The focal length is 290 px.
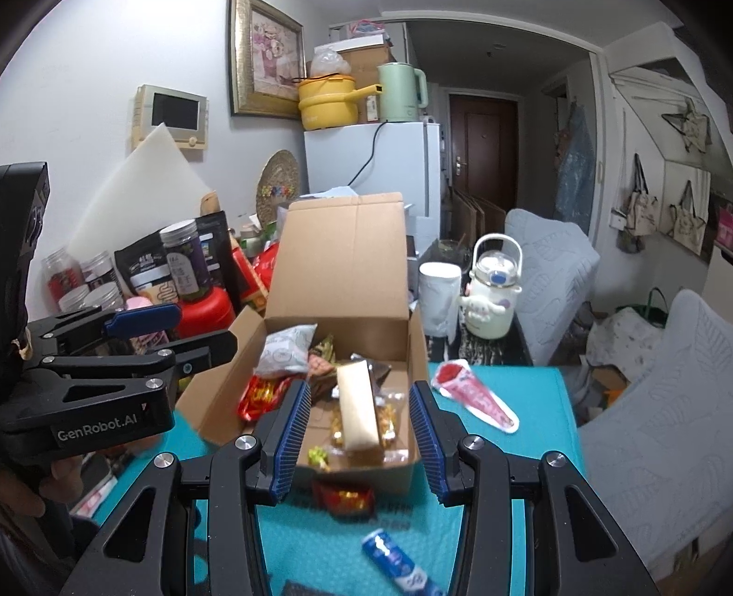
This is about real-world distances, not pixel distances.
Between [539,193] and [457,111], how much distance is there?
4.828 feet

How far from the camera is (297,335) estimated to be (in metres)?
0.393

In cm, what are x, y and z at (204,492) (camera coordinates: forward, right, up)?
(5.9, -4.8, -5.6)

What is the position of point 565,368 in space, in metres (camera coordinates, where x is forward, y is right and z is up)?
(1.272, 1.104, -0.374)

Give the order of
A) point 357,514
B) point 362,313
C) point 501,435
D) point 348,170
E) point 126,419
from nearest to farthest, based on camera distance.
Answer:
point 126,419 < point 357,514 < point 501,435 < point 362,313 < point 348,170

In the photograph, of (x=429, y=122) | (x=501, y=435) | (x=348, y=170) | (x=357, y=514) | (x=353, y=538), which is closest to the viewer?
(x=353, y=538)

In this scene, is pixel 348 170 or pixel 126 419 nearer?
pixel 126 419

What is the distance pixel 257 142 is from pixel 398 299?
0.768 m

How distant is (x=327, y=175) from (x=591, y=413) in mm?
1606

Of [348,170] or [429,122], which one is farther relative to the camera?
[348,170]

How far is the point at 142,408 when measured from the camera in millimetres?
72

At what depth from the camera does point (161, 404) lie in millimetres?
76

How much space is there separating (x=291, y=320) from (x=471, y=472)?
0.399 metres

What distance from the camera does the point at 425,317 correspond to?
0.528 meters

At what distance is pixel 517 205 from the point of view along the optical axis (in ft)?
10.732

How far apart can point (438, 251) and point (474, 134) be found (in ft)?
10.908

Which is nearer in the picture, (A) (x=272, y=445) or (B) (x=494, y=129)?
(A) (x=272, y=445)

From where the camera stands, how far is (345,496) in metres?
0.230

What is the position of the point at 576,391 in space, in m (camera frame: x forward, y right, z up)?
(1.167, 1.127, -0.482)

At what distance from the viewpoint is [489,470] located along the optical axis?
64 mm

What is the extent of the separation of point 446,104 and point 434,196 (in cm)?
297.2

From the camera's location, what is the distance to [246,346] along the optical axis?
0.383m

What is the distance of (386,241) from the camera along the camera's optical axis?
0.474m
